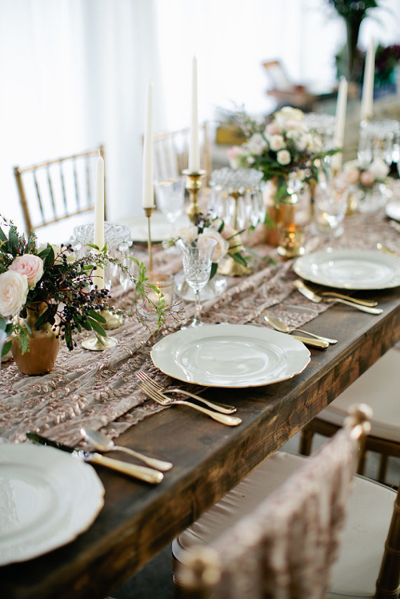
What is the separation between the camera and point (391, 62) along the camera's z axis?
190 inches

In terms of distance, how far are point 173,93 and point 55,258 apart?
310cm

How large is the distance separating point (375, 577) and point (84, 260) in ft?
2.57

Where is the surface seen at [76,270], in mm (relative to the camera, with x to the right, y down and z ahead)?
(-221, -53, 1053)

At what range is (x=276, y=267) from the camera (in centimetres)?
163

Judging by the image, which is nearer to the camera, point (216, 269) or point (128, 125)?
point (216, 269)

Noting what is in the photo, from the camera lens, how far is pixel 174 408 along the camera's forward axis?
979mm

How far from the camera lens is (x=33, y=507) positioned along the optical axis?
0.74m

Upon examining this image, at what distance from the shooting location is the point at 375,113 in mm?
4312

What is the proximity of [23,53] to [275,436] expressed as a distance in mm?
2428

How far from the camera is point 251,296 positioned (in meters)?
1.44

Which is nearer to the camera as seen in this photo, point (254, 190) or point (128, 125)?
point (254, 190)

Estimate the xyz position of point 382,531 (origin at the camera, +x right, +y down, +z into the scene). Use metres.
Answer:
(0.36, 0.46, 1.16)

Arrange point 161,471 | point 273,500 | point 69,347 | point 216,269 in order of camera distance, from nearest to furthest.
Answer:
point 273,500, point 161,471, point 69,347, point 216,269

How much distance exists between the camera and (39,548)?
67 cm

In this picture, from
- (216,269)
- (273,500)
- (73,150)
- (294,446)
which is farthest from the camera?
(73,150)

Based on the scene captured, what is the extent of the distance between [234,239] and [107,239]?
1.25ft

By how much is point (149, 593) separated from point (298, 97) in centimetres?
357

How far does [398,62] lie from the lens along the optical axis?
16.1 ft

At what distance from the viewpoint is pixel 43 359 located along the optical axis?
3.52ft

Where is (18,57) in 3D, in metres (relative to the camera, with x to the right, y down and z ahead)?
(-0.84, -1.13, 2.74)

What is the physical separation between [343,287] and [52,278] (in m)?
0.72

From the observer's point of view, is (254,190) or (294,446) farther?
(294,446)
